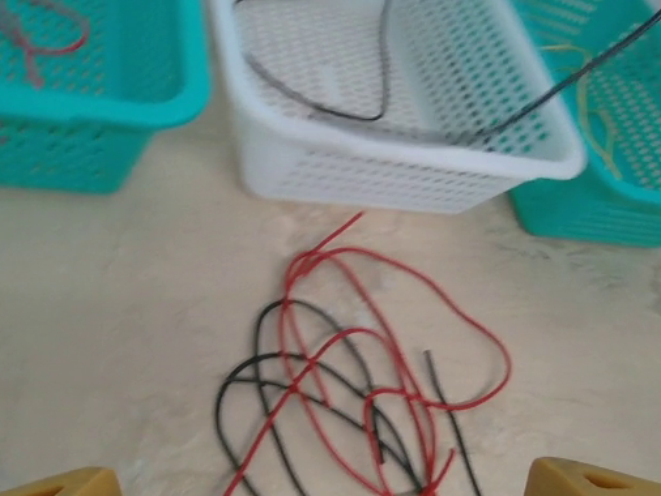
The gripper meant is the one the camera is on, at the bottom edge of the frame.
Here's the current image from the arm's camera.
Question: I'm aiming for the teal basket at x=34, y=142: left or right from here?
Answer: From the hand's current position, the teal basket at x=34, y=142 is to the left.

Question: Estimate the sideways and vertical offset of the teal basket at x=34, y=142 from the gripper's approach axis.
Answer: Aligning the claw with the teal basket at x=34, y=142 in gripper coordinates takes 14.0 centimeters left and 3.2 centimeters up.

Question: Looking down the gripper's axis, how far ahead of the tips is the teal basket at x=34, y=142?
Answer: The approach depth from the fingertips to the teal basket at x=34, y=142 is about 18.7 centimeters.

